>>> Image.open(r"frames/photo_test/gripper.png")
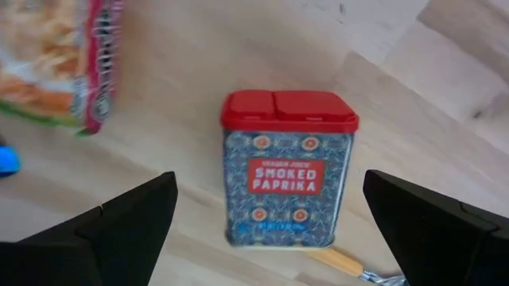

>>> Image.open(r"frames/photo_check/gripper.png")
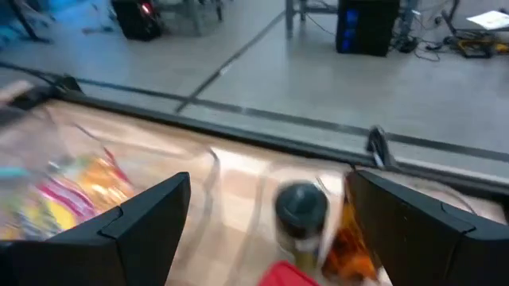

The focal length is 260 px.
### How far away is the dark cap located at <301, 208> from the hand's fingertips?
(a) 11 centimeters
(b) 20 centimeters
a

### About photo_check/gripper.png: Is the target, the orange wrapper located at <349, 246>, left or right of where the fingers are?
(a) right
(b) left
a

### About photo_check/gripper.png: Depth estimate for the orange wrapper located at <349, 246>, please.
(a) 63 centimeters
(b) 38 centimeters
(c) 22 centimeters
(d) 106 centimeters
c

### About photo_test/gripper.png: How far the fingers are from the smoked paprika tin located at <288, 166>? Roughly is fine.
2 centimeters

